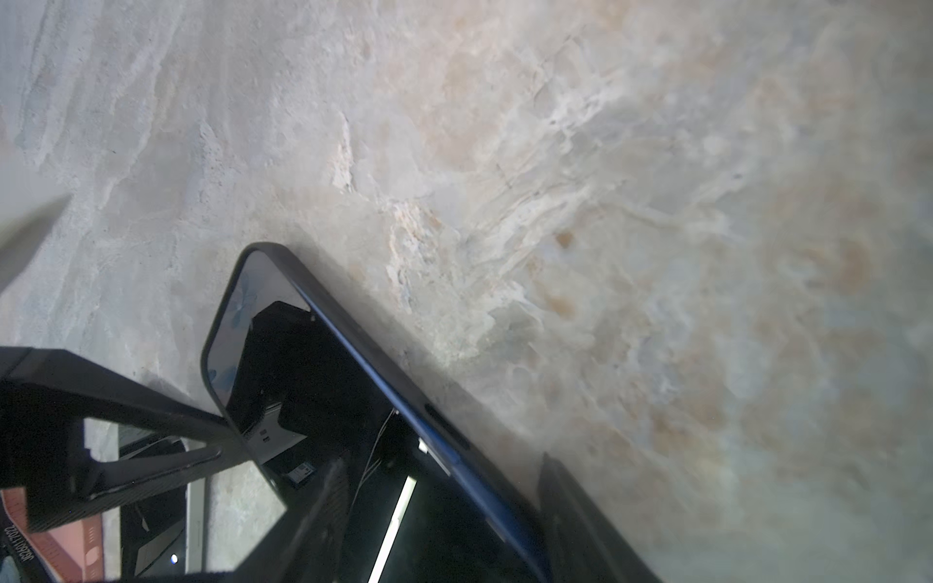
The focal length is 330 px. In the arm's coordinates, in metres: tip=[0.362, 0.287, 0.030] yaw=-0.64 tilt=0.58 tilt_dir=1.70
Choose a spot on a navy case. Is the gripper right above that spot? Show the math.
Navy case: at (384, 384)
Spot straight below the gripper: (448, 465)
Offset right in the image ≈ -0.023 m
Offset up in the image ≈ 0.021 m
Image right, in the arm's axes = (cos(yaw), sin(yaw)) = (cos(-0.64), sin(-0.64)) = (0.802, -0.597)
Image up, in the arm's axes = (-sin(yaw), cos(yaw)) = (0.597, 0.802)
Move = offset right * image right + offset up * image up = -0.023 * (0.802, -0.597) + 0.021 * (0.597, 0.802) = (-0.006, 0.031) m
Goal = tip + move = (0.362, 0.287) + (-0.006, 0.031) = (0.356, 0.318) m
Distance to move = sqrt((-0.006)^2 + 0.031^2) = 0.032 m
Lined up (within 0.02 m)? 0.032 >= 0.02, so no
